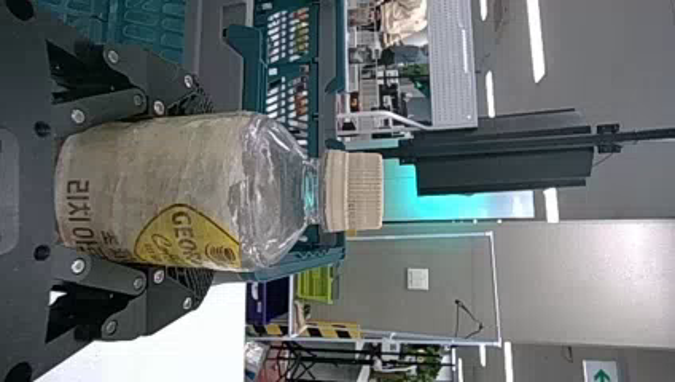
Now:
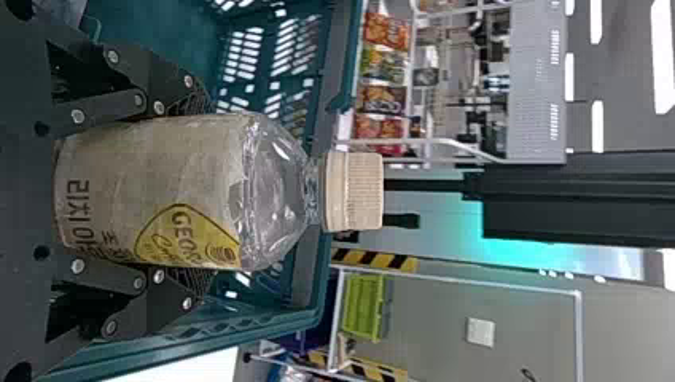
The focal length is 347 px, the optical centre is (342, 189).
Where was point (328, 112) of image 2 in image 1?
[328, 92]
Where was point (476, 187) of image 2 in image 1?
[410, 152]
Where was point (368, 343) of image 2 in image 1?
[323, 305]
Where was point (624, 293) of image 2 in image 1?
[522, 229]
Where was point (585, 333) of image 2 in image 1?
[497, 265]
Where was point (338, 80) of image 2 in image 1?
[333, 65]
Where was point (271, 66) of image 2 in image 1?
[267, 54]
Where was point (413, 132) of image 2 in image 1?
[353, 107]
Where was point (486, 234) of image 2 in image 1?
[420, 193]
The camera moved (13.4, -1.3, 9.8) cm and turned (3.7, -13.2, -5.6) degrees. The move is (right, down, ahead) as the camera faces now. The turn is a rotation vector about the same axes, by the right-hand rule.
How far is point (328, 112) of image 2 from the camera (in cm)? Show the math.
Match in image 1: (328, 92)
Lens distortion: small
With the camera's turn undone = (328, 92) rotated by (-3.7, 13.2, 5.6) degrees = (417, 117)
Shift in x = 417 − 328 = 89 px
Pixels from centre = 417 − 342 = 75 px
Depth = (focal length × move right − pixels from centre × move ahead) / shift = (347 × 13.4 − 75 × 9.8) / 89 = (4649.8 − 735) / 89 = 3914.8 / 89 = 44.0 cm
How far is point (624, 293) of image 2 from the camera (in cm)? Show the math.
Match in image 1: (522, 229)
Lens distortion: small
With the camera's turn undone = (522, 229) rotated by (-3.7, 13.2, 5.6) degrees = (635, 286)
Shift in x = 635 − 624 = 11 px
Pixels from centre = 635 − 342 = 293 px
Depth = (focal length × move right − pixels from centre × move ahead) / shift = (347 × 13.4 − 293 × 9.8) / 11 = (4649.8 − 2871.4) / 11 = 1778.4 / 11 = 161.7 cm
